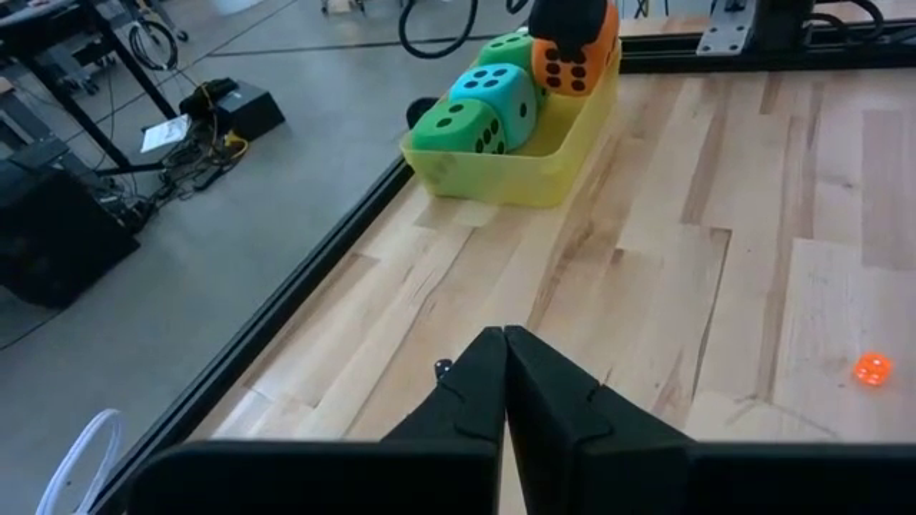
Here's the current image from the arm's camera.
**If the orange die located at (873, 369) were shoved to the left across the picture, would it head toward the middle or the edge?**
the middle

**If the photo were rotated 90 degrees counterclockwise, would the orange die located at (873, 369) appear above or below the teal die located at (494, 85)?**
above

